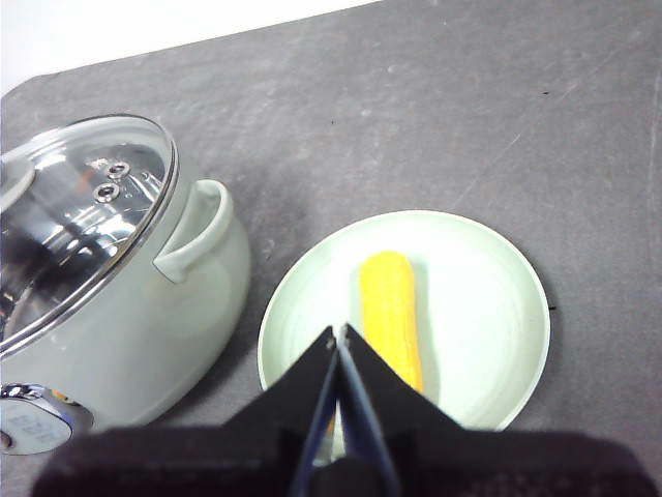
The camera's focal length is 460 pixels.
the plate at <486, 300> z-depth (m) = 0.331
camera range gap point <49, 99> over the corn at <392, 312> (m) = 0.569
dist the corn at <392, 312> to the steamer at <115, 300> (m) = 0.170
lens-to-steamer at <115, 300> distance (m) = 0.274
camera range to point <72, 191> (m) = 0.426
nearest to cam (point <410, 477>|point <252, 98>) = point <410, 477>
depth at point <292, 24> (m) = 0.753
